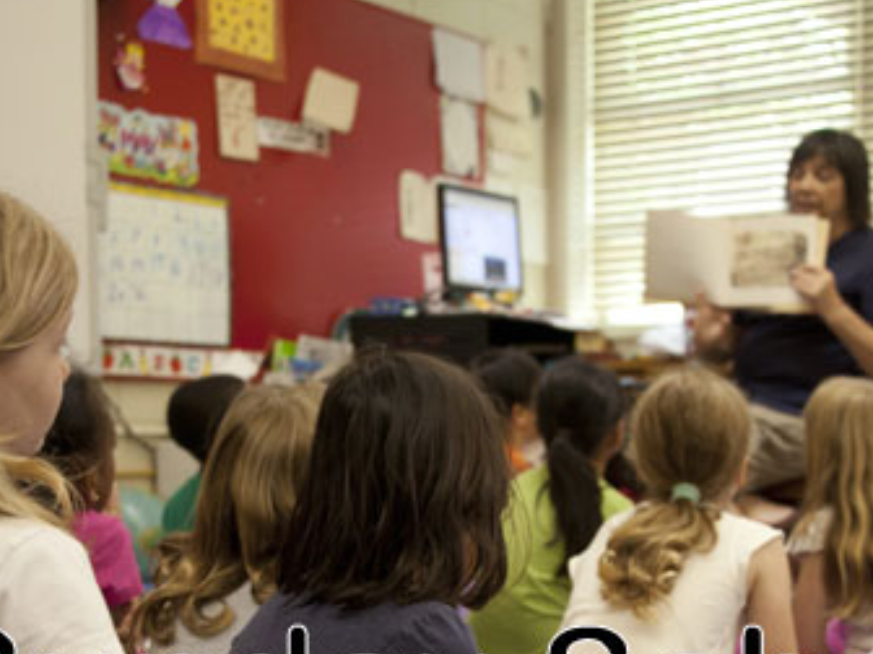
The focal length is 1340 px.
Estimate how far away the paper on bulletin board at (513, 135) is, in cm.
490.6
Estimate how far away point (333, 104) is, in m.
4.223
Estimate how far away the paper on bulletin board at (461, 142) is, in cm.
470.3
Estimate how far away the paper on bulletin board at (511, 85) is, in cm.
487.1
